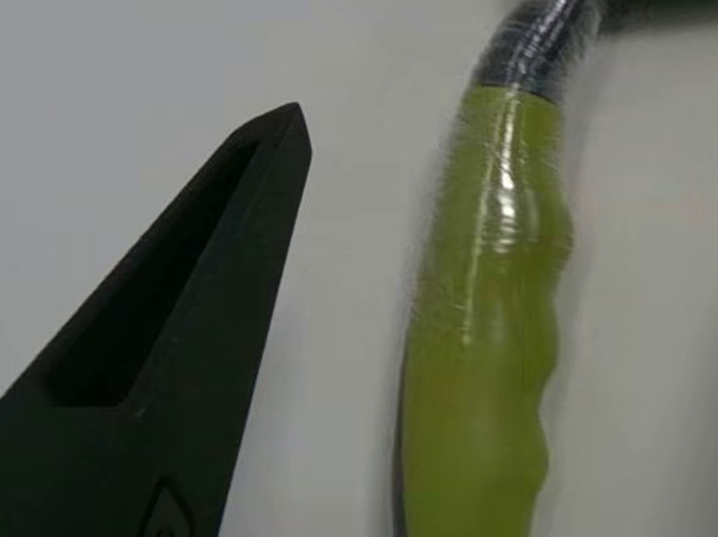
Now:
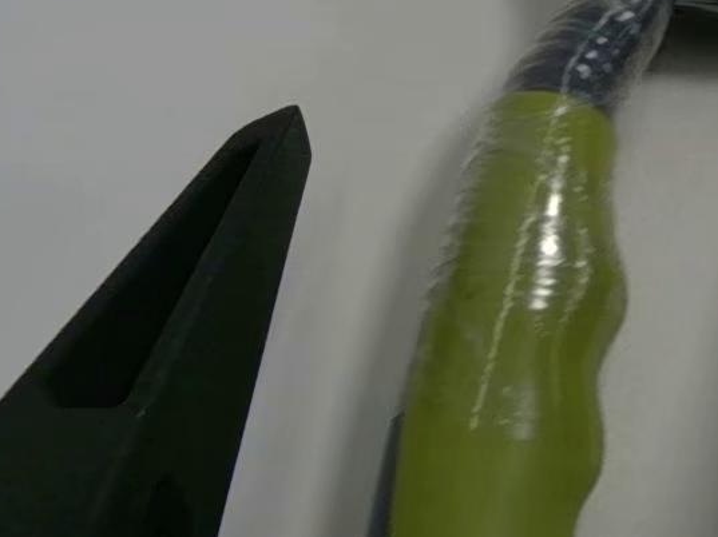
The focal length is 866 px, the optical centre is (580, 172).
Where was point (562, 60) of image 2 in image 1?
[506, 59]
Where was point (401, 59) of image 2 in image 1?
[410, 49]
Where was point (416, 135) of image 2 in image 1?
[425, 113]
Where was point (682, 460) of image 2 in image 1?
[638, 356]
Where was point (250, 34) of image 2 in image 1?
[295, 45]
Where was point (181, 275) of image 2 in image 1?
on the gripper
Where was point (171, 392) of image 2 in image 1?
on the gripper
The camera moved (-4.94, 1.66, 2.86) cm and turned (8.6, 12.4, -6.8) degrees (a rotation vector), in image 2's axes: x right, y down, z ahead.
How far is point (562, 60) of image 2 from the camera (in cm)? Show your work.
In image 1: (506, 59)
Lens distortion: small
Without the rotation = (506, 59) rotated by (-8.6, -12.4, 6.8) degrees = (319, 168)
Shift in x = 319 − 562 = -243 px
Pixels from centre = 319 − 580 = -261 px
Depth = (focal length × move right − pixels from centre × move ahead) ÷ shift = (866 × (-4.94) − (-261) × 2.86) ÷ (-243) = (-4278.04 − (-746.46)) ÷ (-243) = -3531.58 ÷ (-243) = 14.5 cm
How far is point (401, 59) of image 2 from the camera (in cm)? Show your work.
In image 1: (410, 49)
Lens distortion: small
Without the rotation = (410, 49) rotated by (-8.6, -12.4, 6.8) degrees = (216, 144)
Shift in x = 216 − 401 = -185 px
Pixels from centre = 216 − 580 = -364 px
Depth = (focal length × move right − pixels from centre × move ahead) ÷ shift = (866 × (-4.94) − (-364) × 2.86) ÷ (-185) = (-4278.04 − (-1041.04)) ÷ (-185) = -3237 ÷ (-185) = 17.5 cm
